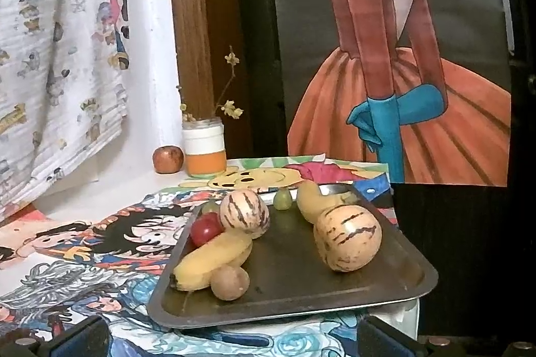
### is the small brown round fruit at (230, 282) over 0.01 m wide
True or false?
True

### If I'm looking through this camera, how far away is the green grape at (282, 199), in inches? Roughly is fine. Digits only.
18

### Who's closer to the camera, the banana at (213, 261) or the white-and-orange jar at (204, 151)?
banana

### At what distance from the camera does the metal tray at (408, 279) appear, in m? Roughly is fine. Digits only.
0.26

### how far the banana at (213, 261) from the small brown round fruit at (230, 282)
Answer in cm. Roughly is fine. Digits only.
3

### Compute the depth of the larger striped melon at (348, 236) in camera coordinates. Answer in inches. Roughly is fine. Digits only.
11

